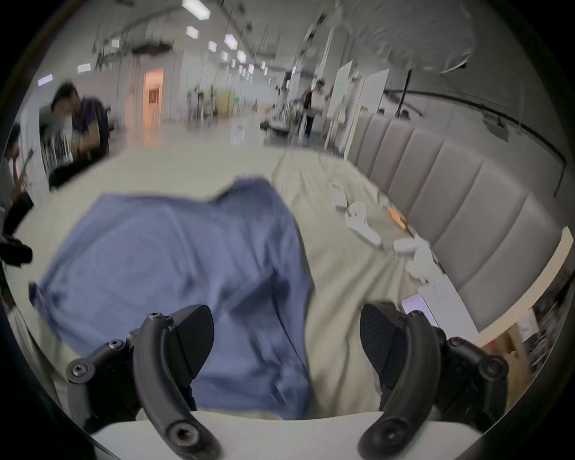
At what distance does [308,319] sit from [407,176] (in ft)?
2.121

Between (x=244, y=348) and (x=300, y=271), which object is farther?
(x=300, y=271)

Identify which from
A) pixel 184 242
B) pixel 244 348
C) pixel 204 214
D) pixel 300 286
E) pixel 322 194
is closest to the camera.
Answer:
pixel 244 348

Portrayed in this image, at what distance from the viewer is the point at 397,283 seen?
31.8 cm

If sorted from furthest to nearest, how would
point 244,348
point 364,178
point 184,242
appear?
point 364,178
point 184,242
point 244,348

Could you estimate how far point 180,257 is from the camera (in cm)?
29.4

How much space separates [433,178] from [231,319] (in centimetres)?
68.4

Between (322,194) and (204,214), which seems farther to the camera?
(322,194)

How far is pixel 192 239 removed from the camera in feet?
1.090

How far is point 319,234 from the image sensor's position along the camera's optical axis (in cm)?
42.0

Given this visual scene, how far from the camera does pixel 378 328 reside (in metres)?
0.083

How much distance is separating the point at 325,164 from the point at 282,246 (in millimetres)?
777

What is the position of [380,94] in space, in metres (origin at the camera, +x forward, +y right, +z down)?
(1.863, 1.478, -2.165)

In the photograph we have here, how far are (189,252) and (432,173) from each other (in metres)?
0.743

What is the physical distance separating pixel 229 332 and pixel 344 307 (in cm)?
19.1

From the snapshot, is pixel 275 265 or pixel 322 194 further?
pixel 322 194

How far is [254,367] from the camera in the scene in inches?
6.84

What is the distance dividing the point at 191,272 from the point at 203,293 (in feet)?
0.171

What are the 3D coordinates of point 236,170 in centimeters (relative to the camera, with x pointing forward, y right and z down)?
(68.8, -22.2, -26.1)

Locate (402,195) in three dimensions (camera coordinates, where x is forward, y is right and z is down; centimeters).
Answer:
(58.2, 46.9, -14.1)

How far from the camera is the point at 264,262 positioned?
1.032 ft

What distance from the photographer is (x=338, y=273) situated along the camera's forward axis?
327 millimetres

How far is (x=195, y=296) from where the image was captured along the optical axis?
0.240 m
